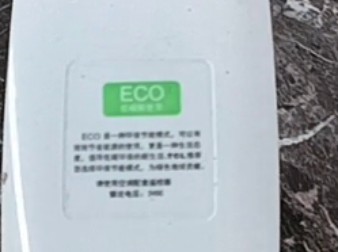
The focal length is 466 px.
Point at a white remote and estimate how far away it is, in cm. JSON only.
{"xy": [140, 164], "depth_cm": 8.5}
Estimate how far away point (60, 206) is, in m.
0.085
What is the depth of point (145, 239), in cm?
8.3
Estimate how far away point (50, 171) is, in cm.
8.6
